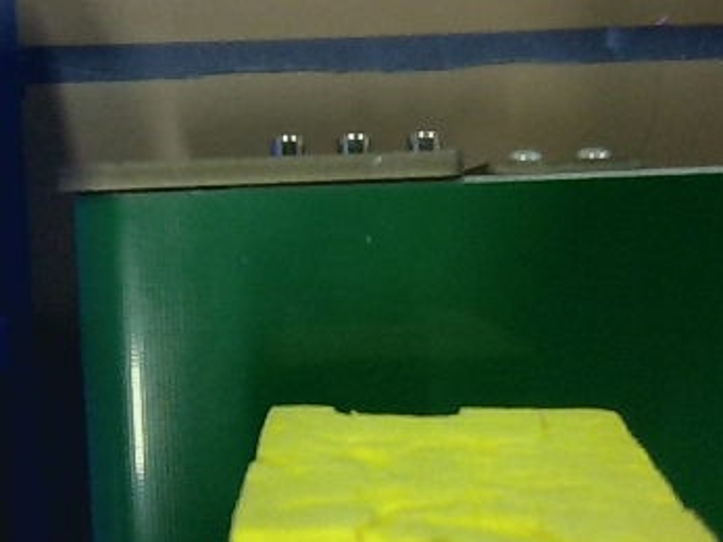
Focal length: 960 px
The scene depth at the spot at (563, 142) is 26.3 cm.
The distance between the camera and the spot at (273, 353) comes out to 19.3 cm.
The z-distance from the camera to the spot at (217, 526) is 19.4 cm.
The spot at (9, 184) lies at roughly 25.7 cm from the camera.
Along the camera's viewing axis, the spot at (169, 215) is 19.0 cm out.
